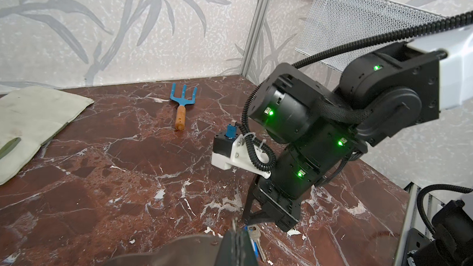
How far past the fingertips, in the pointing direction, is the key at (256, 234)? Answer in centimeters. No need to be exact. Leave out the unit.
16
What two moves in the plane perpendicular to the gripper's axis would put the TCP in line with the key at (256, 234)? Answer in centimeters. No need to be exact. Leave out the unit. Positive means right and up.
[+3, -21]
